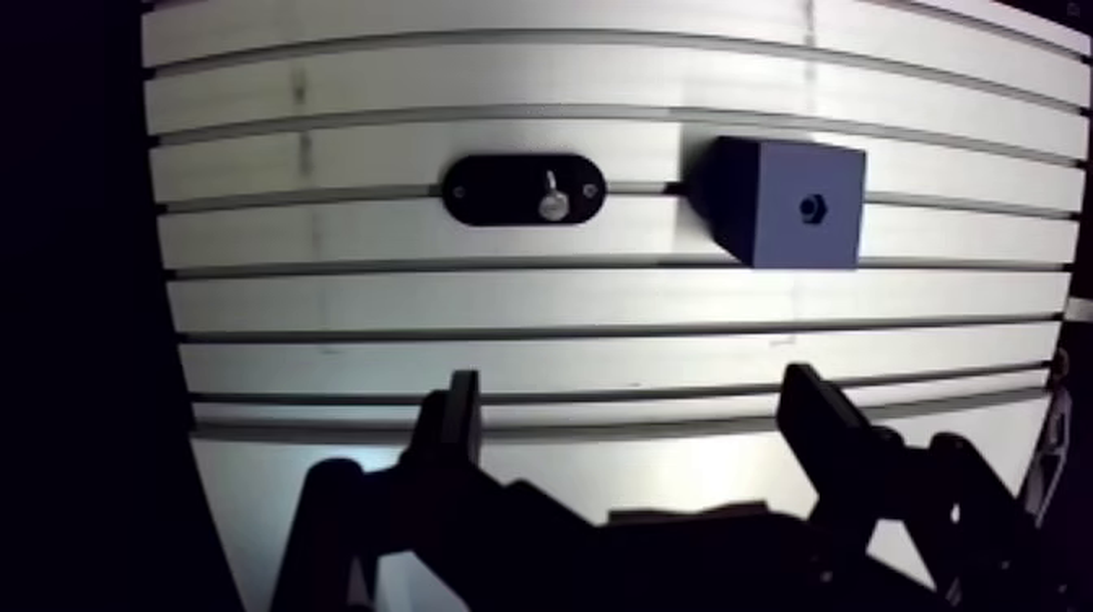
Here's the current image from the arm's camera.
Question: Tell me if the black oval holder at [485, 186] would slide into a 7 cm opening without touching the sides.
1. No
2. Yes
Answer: 2

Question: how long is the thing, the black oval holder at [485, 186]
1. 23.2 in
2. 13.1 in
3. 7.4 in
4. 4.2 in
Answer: 4

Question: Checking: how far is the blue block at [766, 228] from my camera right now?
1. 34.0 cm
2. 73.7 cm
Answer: 1

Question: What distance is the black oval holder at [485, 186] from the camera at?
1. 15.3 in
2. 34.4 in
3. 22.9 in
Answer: 1

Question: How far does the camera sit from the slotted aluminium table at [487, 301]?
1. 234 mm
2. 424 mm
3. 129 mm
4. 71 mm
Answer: 2

